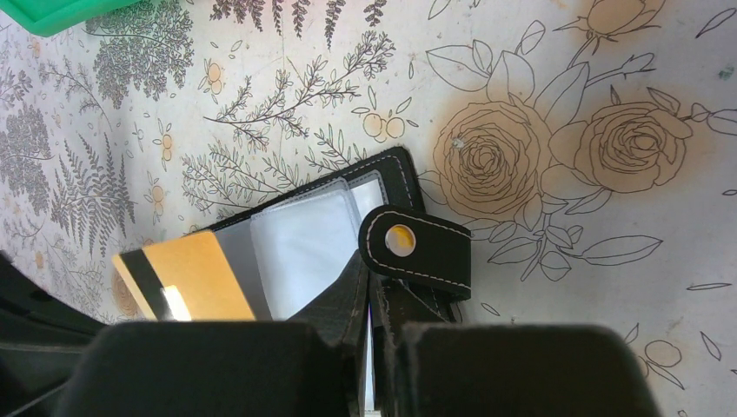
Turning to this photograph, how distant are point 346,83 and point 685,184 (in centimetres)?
12.1

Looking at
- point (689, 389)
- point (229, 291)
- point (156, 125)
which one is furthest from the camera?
point (156, 125)

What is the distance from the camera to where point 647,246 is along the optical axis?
4.28 inches

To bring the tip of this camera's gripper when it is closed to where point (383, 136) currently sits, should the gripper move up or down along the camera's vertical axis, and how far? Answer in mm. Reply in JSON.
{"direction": "up", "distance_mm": 49}

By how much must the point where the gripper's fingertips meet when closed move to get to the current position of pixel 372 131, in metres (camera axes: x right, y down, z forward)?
(0.001, -0.051, 0.004)

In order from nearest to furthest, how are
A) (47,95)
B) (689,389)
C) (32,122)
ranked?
1. (689,389)
2. (47,95)
3. (32,122)

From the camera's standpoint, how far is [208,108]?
20.7 cm

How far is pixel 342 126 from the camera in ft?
0.53

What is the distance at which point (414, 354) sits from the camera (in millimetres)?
32

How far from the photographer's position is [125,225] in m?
0.27

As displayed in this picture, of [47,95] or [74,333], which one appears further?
[47,95]

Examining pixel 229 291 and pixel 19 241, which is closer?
pixel 229 291

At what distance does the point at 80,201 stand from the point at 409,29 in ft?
1.04

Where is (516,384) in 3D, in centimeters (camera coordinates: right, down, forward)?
(1.2, 1.4, 3.0)

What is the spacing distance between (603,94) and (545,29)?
27 mm

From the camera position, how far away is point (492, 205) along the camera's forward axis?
0.13 meters

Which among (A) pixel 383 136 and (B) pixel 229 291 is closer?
(A) pixel 383 136

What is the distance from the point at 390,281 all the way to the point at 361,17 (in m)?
0.11

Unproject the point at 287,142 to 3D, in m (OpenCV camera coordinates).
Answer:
(-0.040, -0.034, 0.179)

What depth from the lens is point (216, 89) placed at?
0.20m

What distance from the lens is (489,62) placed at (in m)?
0.13

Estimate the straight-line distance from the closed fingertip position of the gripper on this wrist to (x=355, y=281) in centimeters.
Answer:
4.3

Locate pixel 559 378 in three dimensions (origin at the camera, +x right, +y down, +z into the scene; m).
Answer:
(0.015, 0.014, 0.030)

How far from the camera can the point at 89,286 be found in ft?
1.05

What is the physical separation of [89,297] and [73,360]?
0.605ft

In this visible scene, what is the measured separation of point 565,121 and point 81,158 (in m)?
0.35

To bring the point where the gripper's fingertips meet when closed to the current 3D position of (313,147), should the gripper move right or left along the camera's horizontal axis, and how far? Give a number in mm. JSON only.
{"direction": "left", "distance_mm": 26}
